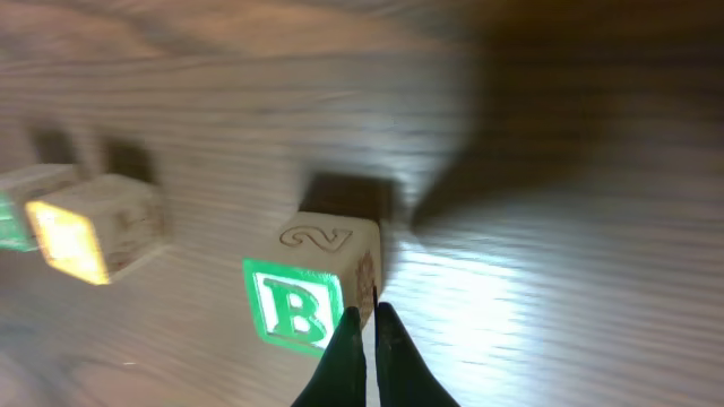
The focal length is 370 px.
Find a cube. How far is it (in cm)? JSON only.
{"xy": [312, 275], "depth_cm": 9.5}
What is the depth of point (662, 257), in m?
0.088
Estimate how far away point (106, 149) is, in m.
0.152
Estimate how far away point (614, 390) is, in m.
0.106
